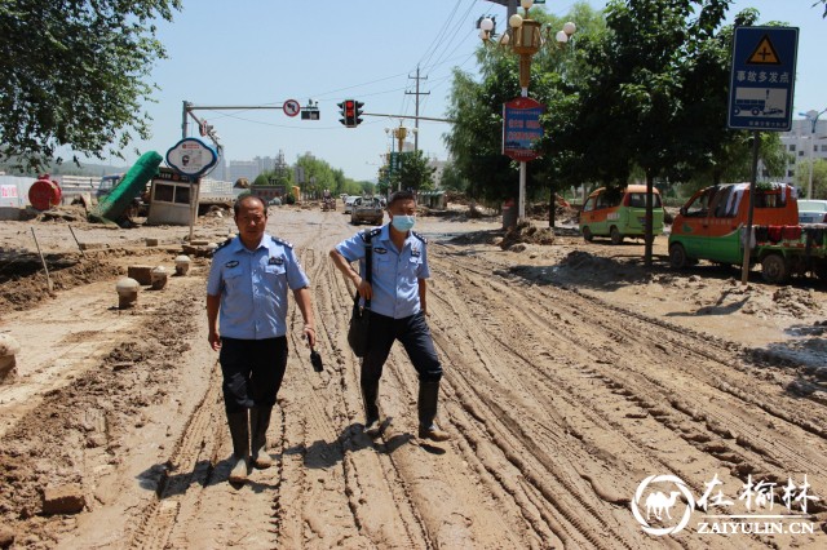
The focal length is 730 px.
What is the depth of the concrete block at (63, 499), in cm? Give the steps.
Edge pixels: (42, 499), (85, 499)
True size ~ 25.0 cm
Size in pixels = 85 - 42 = 43 px
Depth = focal length * true size / size in pixels = 730 * 25.0 / 43 = 424.4 cm
